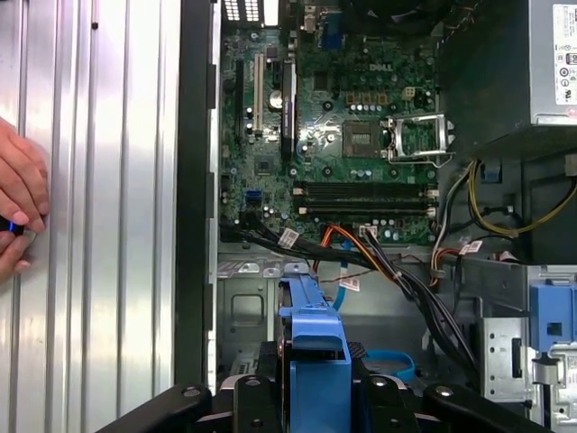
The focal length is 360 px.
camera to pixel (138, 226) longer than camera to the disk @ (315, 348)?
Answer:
Yes.
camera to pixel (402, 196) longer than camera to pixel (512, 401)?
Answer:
Yes.
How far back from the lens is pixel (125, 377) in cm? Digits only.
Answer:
40.5
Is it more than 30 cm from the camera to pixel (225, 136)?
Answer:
Yes.
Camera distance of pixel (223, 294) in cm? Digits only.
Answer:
40.6
